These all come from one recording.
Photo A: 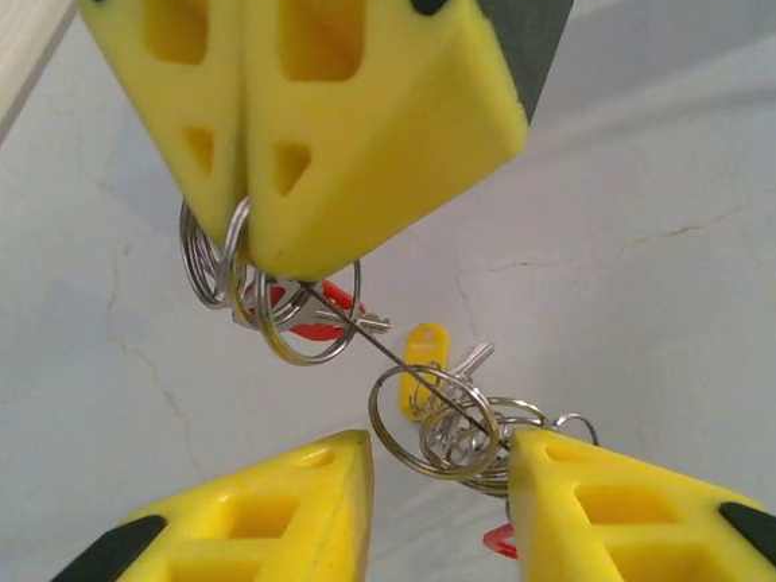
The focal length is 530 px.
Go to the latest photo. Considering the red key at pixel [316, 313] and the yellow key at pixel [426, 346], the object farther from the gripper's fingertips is the yellow key.
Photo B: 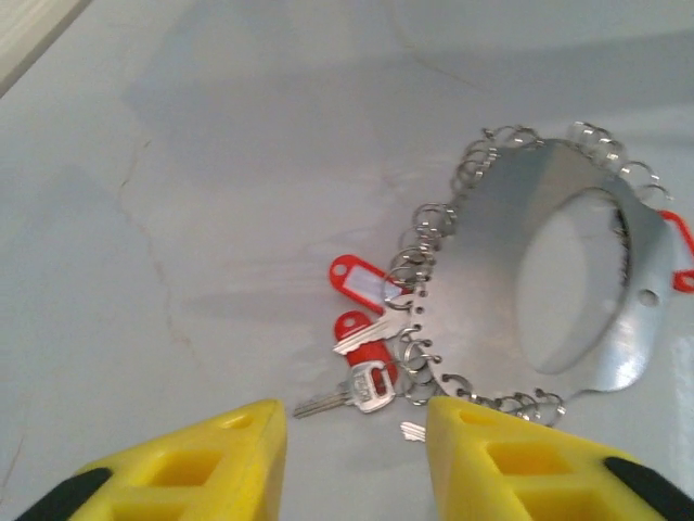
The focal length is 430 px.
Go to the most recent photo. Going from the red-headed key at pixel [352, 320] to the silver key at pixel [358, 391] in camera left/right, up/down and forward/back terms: 3 millimetres to the right, 34 millimetres down and 18 millimetres back.
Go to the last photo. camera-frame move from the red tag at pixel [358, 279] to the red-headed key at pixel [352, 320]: 3 millimetres to the left, 23 millimetres down and 4 millimetres back
